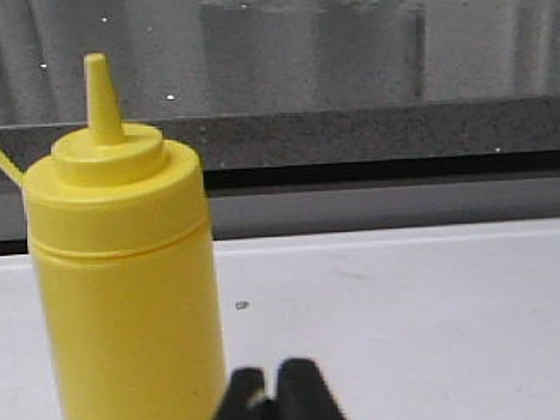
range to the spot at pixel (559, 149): 591 mm
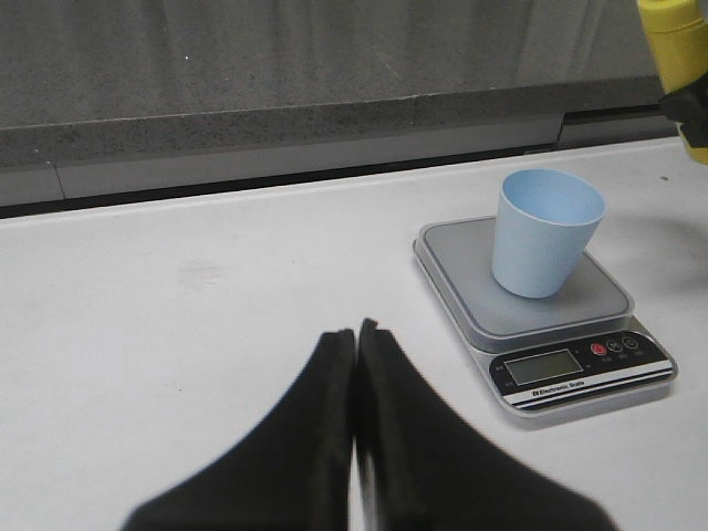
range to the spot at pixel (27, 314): 447 mm
